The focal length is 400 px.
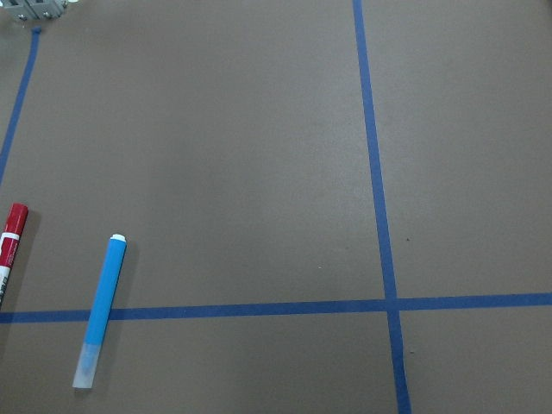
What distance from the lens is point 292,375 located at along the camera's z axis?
1.075 ft

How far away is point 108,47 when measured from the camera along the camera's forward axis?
0.486 metres

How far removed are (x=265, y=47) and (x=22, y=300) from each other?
14.39 inches

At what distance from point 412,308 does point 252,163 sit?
20.4cm

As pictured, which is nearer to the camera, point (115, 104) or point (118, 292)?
point (118, 292)

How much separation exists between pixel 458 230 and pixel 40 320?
1.282 ft

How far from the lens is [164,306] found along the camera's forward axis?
0.359 meters

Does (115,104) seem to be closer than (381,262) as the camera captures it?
No

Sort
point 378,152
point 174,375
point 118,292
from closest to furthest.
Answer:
point 174,375
point 118,292
point 378,152

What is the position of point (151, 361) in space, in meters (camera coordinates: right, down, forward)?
(-0.107, 0.134, 0.342)

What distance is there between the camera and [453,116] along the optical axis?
40.5 cm

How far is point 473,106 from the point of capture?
408 millimetres

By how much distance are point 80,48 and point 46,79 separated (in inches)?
2.23

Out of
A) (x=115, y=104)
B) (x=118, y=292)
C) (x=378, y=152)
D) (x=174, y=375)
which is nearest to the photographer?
(x=174, y=375)

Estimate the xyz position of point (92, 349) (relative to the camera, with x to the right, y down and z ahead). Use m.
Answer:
(-0.158, 0.124, 0.342)

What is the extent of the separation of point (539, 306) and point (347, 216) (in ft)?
0.577

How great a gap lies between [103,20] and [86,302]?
1.166 ft

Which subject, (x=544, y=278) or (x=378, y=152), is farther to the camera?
(x=378, y=152)

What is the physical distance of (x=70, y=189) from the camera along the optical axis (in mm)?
415

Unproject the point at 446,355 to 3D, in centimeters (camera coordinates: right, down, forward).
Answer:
(13.8, 12.2, 32.3)

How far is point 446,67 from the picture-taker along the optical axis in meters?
0.429

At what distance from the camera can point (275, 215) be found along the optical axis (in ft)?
1.255

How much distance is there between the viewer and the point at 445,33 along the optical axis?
1.463ft
